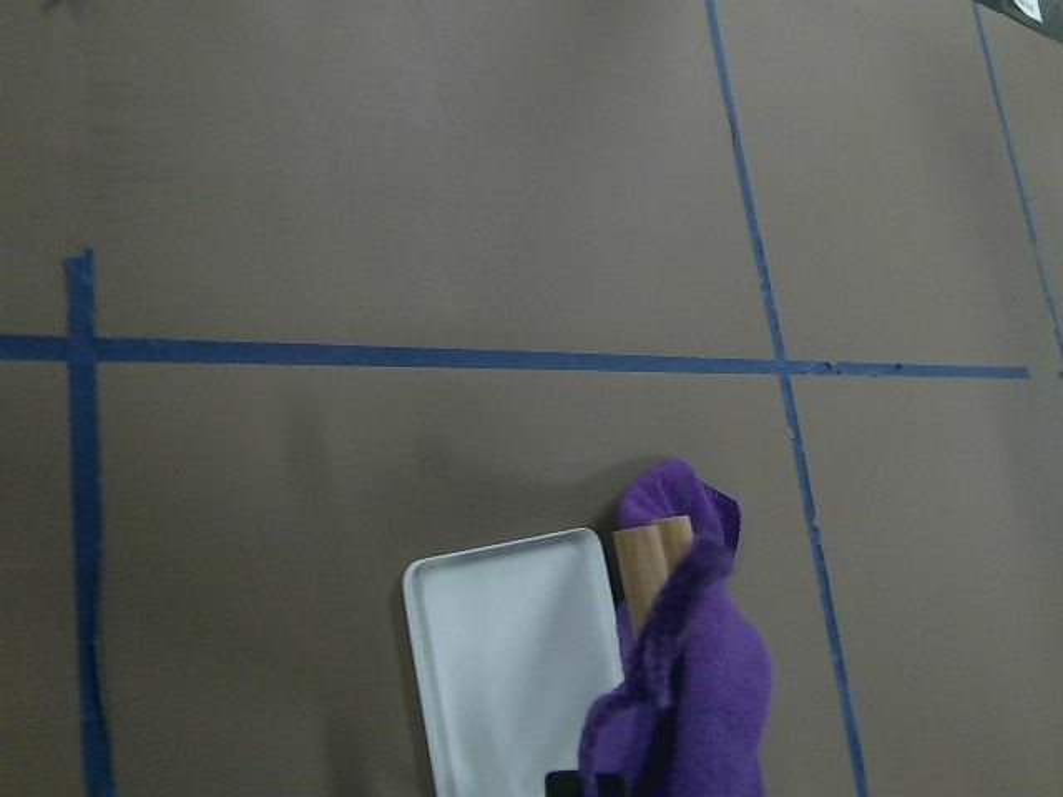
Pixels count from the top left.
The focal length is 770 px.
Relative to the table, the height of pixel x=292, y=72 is 0.0 in.
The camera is 13.1 in above the table.
